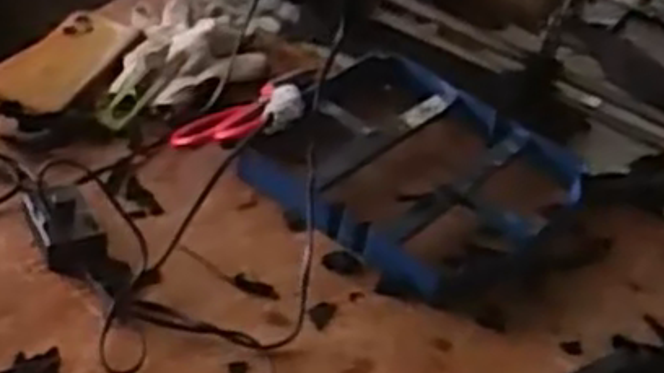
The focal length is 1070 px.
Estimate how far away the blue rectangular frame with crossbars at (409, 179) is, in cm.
91.5
